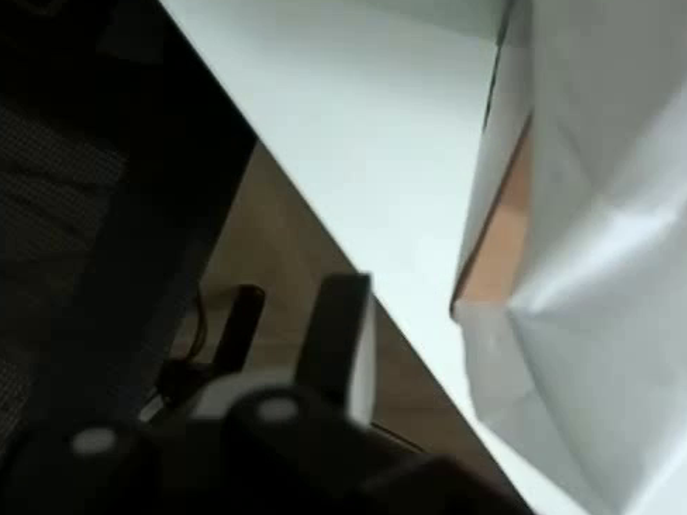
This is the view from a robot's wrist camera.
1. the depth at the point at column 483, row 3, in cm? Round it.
33 cm.
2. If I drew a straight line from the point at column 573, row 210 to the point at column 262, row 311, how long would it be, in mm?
1682 mm.
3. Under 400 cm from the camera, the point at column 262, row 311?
Yep.
